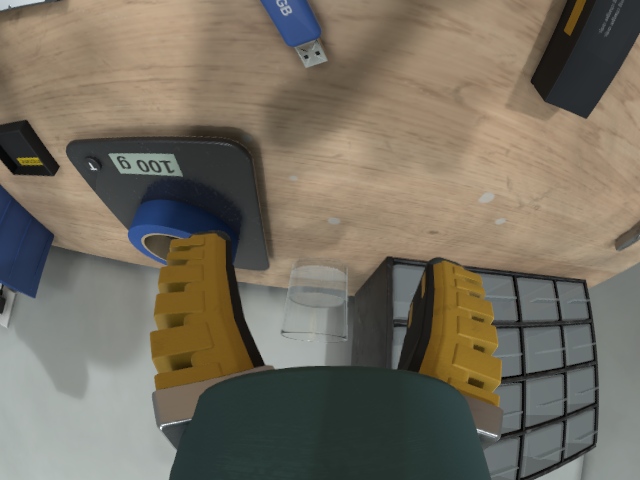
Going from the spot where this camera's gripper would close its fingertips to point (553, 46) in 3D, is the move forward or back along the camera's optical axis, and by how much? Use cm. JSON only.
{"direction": "back", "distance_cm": 3.2}

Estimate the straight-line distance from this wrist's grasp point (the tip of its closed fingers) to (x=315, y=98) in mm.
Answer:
104

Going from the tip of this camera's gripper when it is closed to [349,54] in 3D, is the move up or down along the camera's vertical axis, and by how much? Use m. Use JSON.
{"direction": "up", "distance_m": 0.111}

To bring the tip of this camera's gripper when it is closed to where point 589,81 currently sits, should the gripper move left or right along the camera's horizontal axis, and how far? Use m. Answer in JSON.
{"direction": "right", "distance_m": 0.130}

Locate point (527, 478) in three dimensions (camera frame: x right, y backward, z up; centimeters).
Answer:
(26.6, -20.8, -30.6)

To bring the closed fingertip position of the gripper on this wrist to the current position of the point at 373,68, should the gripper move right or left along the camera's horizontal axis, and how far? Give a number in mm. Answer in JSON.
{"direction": "right", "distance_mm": 24}

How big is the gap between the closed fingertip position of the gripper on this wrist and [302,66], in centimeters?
11.0

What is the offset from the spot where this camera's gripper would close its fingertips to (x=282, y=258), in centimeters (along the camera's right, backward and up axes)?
(-5.0, -24.1, -0.4)

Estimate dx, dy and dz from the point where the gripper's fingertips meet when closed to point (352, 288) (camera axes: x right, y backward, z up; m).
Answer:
(0.047, -0.325, -0.056)

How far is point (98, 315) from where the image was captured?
0.41 metres

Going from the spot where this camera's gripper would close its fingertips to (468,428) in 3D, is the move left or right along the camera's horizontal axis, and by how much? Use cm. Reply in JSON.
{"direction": "right", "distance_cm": 2.3}

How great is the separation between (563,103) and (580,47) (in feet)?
0.11

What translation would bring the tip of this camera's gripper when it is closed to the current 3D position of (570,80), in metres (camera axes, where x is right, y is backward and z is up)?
(0.118, 0.030, 0.096)

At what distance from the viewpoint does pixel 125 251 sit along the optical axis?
0.40m

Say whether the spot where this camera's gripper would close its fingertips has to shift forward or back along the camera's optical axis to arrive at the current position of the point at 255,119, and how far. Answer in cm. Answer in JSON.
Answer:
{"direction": "forward", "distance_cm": 4.8}

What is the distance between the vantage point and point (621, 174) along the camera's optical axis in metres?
0.15

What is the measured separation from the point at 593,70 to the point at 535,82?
35 mm

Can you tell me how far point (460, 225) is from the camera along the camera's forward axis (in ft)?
0.83

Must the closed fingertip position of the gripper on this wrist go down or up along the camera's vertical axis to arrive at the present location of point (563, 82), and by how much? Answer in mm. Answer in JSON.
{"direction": "up", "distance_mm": 95}

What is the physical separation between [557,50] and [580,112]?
0.126 feet
